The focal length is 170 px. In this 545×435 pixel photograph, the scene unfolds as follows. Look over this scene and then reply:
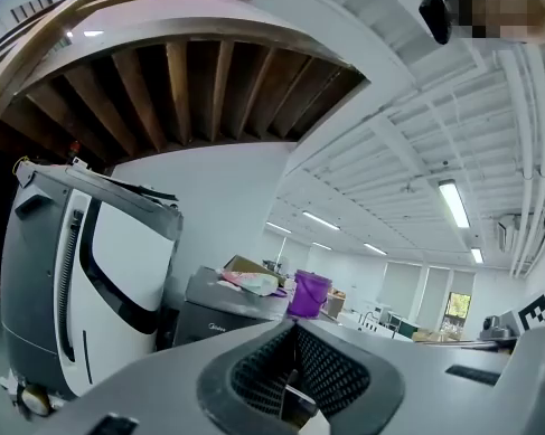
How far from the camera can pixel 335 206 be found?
3546mm

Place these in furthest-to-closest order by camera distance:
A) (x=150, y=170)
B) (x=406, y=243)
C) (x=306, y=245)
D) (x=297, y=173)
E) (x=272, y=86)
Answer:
1. (x=306, y=245)
2. (x=406, y=243)
3. (x=297, y=173)
4. (x=150, y=170)
5. (x=272, y=86)

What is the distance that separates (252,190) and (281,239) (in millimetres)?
4203

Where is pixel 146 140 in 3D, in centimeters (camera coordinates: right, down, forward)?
(-119.6, -74.6, 137.4)

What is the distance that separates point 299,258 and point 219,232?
15.940 ft

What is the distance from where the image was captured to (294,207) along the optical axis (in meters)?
4.409

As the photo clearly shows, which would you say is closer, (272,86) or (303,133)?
(272,86)

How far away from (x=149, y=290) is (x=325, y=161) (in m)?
2.515

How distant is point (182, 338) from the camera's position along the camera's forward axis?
36.0 centimetres

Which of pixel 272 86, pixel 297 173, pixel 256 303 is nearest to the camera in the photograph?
pixel 256 303

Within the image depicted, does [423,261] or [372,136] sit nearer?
[372,136]

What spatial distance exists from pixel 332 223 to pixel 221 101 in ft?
13.158

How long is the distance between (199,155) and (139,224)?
141.6cm

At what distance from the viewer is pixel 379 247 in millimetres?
4831

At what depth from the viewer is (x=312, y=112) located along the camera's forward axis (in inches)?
64.17

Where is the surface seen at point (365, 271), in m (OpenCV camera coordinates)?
(3.427, 1.958, 5.472)

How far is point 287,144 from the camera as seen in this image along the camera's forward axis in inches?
82.14

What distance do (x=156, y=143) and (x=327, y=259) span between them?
641.3 cm

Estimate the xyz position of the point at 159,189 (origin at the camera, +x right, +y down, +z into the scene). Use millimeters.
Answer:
(-1103, -290, 1521)

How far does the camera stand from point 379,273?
16.703 ft

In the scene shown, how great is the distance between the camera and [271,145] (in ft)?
6.574

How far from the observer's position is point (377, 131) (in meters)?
1.339
